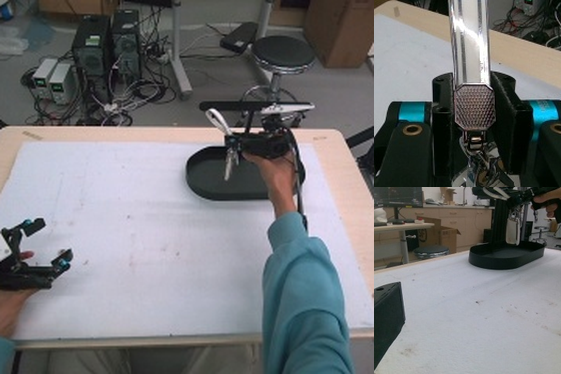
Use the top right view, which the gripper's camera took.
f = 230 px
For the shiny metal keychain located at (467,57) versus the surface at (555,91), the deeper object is the surface at (555,91).
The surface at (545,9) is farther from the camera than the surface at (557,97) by 125cm.
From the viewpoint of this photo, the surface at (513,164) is 8cm away.
